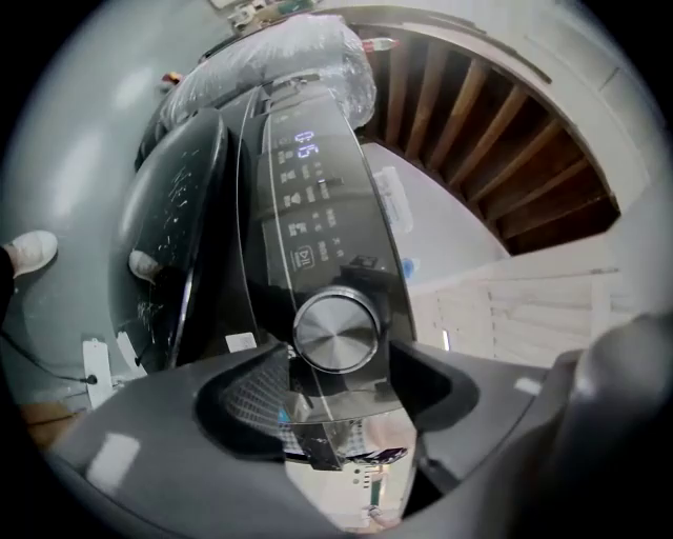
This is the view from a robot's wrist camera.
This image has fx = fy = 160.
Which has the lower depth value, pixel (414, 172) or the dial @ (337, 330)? the dial @ (337, 330)
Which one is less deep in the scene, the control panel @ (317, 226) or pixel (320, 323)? pixel (320, 323)
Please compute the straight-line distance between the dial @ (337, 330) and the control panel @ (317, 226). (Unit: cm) approximately 8 centimetres
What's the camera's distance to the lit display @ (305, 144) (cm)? approximately 14 centimetres
